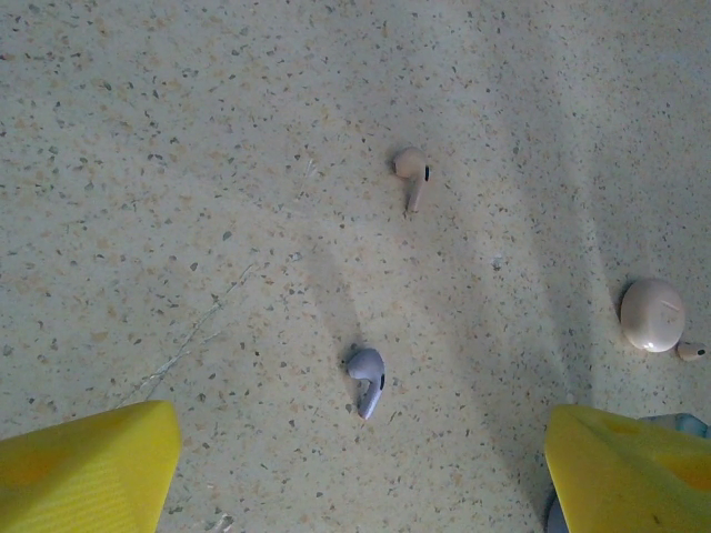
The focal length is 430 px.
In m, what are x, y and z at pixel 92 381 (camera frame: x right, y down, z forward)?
(-0.099, 0.043, 0.161)

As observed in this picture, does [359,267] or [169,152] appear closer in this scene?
[169,152]

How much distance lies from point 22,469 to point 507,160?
10.09 inches

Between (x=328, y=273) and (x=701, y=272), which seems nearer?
(x=328, y=273)

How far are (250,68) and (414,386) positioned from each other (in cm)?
17.2

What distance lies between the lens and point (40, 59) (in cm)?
16.0

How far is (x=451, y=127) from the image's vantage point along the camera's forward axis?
241 millimetres

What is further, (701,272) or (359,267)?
(701,272)

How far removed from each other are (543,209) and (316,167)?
0.150 meters

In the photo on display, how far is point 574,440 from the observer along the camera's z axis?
0.268ft

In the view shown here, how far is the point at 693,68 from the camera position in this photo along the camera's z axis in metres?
0.352

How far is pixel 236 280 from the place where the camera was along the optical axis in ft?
0.610

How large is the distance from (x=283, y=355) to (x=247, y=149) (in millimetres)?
93

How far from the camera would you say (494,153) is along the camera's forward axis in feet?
0.831

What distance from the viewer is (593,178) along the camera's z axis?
290mm

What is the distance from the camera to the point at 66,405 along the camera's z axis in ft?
0.515

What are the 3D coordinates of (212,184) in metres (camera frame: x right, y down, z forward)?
(-0.061, -0.035, 0.184)
